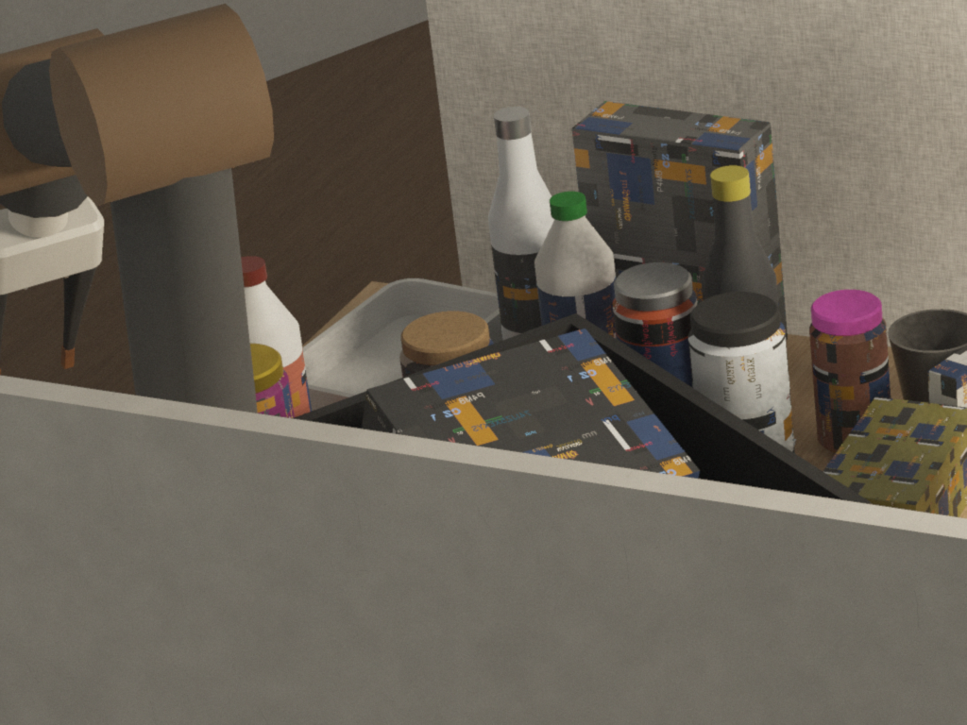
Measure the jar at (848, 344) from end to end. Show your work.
True size ≈ 10.7 cm
Edges: (844, 290), (855, 425)
Size in the image = √((855 - 844)² + (425 - 290)²) = 135 px
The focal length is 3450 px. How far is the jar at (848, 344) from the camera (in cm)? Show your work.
Distance = focal length × true size / size in the image = 3450 × 10.7 / 135 = 273.4 cm
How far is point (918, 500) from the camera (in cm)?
256.5
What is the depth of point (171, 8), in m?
5.624
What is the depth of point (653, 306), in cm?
276.2
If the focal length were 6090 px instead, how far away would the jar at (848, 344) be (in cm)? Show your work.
Distance = focal length × true size / size in the image = 6090 × 10.7 / 135 = 482.7 cm
